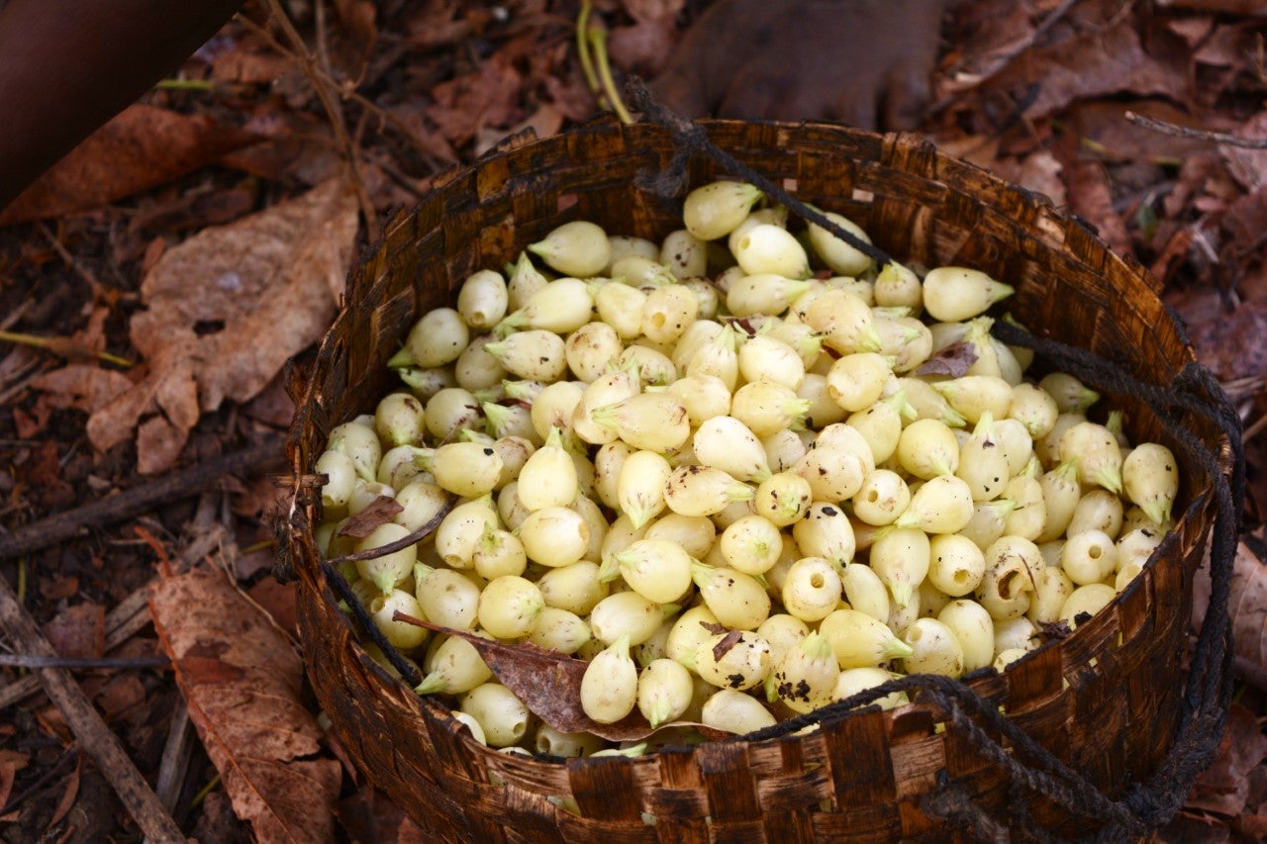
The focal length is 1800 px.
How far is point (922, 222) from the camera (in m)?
0.382
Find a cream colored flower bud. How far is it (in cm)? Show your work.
Pixel: (646, 421)
Edges: (592, 412), (689, 427)
Apparent size = sqrt((689 - 592)**2 + (427 - 412)**2) = 98 px
Actual size ~ 1.8 cm
Distance = focal length * actual size / apparent size = 1800 * 1.8 / 98 = 33.1 cm
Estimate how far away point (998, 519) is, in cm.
33.9
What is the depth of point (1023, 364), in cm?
38.0
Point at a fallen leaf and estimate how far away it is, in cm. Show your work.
Pixel: (546, 685)
Edges: (397, 613), (701, 725)
Apparent size = sqrt((701 - 397)**2 + (725 - 613)**2) = 324 px
Actual size ~ 5.8 cm
Distance = focal length * actual size / apparent size = 1800 * 5.8 / 324 = 32.2 cm
